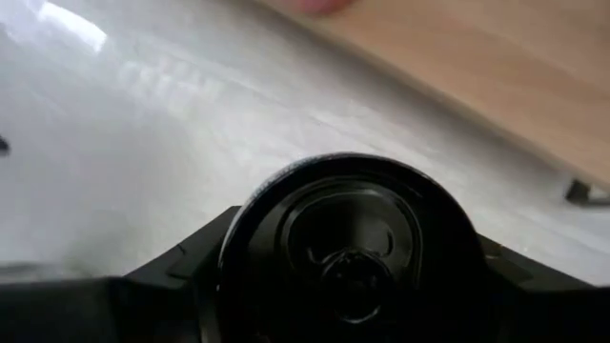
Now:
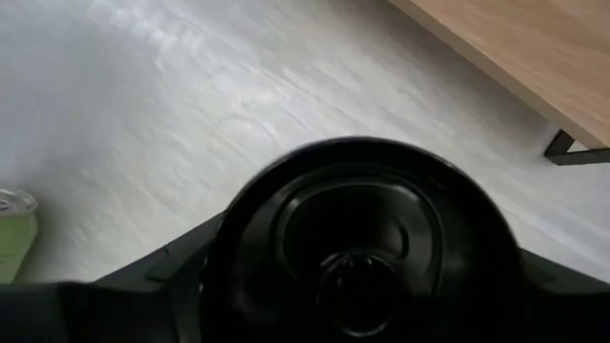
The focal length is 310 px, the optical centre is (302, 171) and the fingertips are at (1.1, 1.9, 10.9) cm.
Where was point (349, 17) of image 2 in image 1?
[353, 84]
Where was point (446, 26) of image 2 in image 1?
[436, 88]
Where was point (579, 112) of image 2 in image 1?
[578, 157]
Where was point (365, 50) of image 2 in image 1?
[374, 113]
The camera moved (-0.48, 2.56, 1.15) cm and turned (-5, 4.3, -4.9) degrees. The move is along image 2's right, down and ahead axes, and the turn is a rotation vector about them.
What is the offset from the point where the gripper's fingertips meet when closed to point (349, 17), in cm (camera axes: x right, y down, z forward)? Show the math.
Match in image 1: (353, 84)
Lens distortion: small
Corrected for the turn = (353, 84) rotated by (5, -4.3, 4.9) degrees = (339, 59)
Disparity in y = 59 - 17 = 42 px
Pixels from centre = 59 - 171 = -112 px
Depth = (focal length * move down - pixels from centre * move ahead) / disparity = (310 * 2.56 - (-112) * 1.15) / 42 = (793.6 - (-128.8)) / 42 = 922.4 / 42 = 22.0 cm
Right of the camera = (x - centre x) * depth / focal length = (349 - 302) * 22.0 / 310 = 3.3 cm
Down from the camera = (y - centre y) * depth / focal length = (17 - 171) * 22.0 / 310 = -10.9 cm
Offset = (right, down, depth) - fingertips = (3.3, -10.9, 22.0) - (1.1, 1.9, 10.9) = (2.2, -12.8, 11.1) cm
Between the fingers? no
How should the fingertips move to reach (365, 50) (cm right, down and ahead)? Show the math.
Match in image 1: (374, 113)
Lens distortion: small
Corrected for the turn = (374, 113) rotated by (5, -4.3, 4.9) degrees = (357, 91)
Disparity in y = 91 - 50 = 41 px
Pixels from centre = 91 - 171 = -80 px
Depth = (focal length * move down - pixels from centre * move ahead) / disparity = (310 * 2.56 - (-80) * 1.15) / 41 = (793.6 - (-92)) / 41 = 885.6 / 41 = 21.6 cm
Right of the camera = (x - centre x) * depth / focal length = (365 - 302) * 21.6 / 310 = 4.4 cm
Down from the camera = (y - centre y) * depth / focal length = (50 - 171) * 21.6 / 310 = -8.4 cm
Offset = (right, down, depth) - fingertips = (4.4, -8.4, 21.6) - (1.1, 1.9, 10.9) = (3.3, -10.3, 10.7) cm
Between the fingers? no
